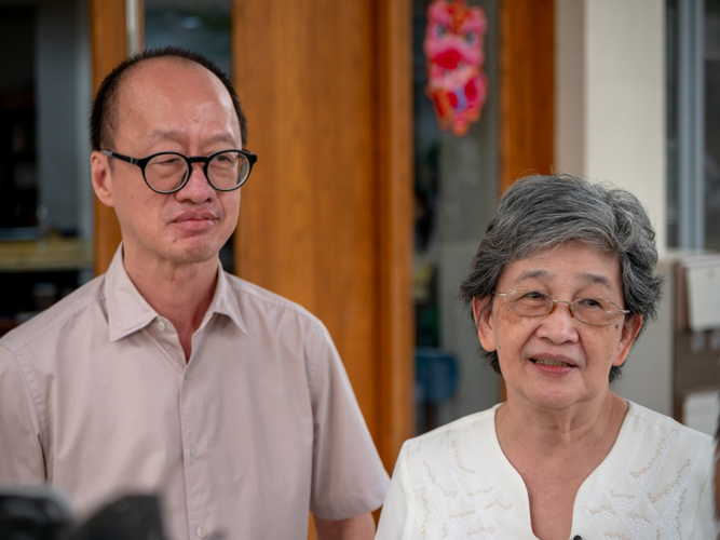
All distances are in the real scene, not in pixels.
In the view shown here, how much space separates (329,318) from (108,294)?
4.47 ft

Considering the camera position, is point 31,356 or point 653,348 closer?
point 31,356

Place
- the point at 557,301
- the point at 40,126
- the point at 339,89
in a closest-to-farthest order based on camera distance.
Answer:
the point at 557,301 → the point at 40,126 → the point at 339,89

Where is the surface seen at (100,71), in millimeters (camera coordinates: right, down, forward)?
(-799, -611, 2223)

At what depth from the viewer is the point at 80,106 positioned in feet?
7.36

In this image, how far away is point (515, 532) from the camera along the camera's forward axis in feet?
4.10

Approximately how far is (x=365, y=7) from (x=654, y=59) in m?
1.25

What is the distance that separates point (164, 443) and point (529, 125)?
7.41ft

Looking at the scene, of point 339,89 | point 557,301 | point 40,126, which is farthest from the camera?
point 339,89

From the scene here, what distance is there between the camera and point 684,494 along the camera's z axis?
4.09ft

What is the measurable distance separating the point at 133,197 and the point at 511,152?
6.70ft

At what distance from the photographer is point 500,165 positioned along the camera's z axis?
3082 millimetres

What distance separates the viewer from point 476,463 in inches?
52.9

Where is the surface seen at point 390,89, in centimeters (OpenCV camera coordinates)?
(12, -69, 275)

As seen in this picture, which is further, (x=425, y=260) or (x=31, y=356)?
(x=425, y=260)

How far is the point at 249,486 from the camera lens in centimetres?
144

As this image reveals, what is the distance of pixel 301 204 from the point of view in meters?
2.65

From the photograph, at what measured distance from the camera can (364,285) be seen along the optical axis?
282 centimetres

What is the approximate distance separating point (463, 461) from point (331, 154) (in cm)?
159

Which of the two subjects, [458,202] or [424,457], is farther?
[458,202]

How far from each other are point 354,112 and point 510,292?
1636mm

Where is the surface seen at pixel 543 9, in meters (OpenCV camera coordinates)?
(0.77, -1.10, 3.04)

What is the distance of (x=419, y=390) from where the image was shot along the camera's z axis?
2.95 m
